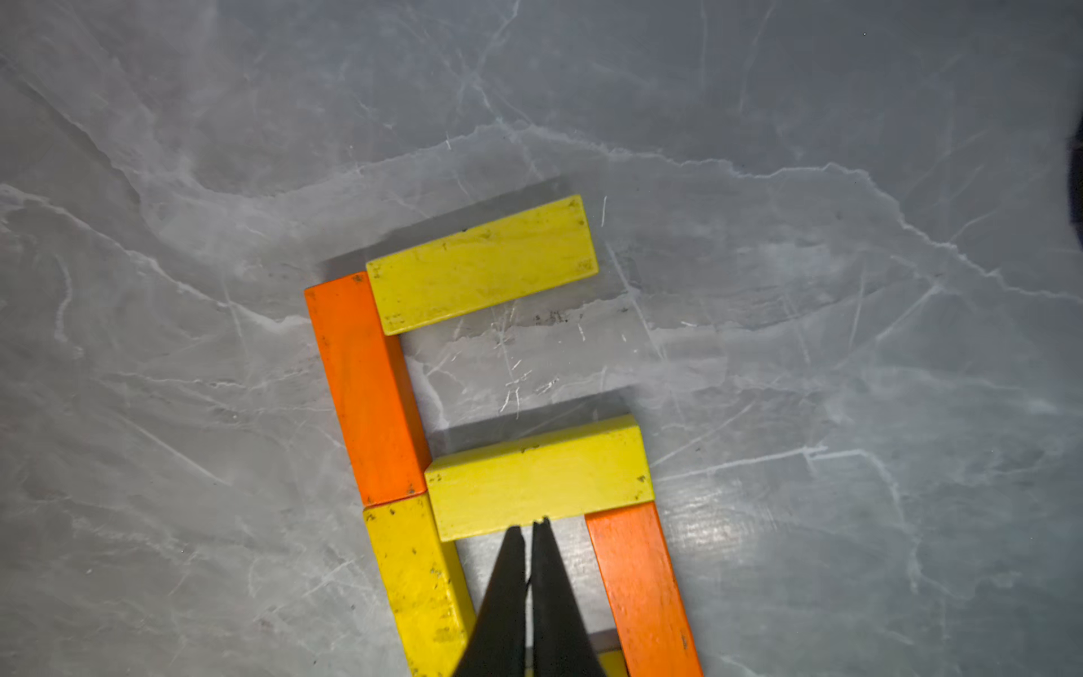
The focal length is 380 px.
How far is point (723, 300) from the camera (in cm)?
15.6
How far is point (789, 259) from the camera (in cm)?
15.3
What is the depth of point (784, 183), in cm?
15.1
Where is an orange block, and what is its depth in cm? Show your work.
Position in the image: (362, 356)
Opposite edges: (341, 278), (401, 499)
Apparent span = √((401 - 341)² + (499 - 278)²) = 229 px
Real span ≈ 9.0 cm
Distance = focal length × real span / apparent span = 380 × 9.0 / 229 = 14.9 cm
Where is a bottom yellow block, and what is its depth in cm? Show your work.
Position in the image: (419, 562)
Opposite edges: (388, 598), (463, 575)
Apparent span = √((463 - 388)² + (598 - 575)²) = 78 px
Real span ≈ 3.3 cm
Distance = focal length × real span / apparent span = 380 × 3.3 / 78 = 16.1 cm
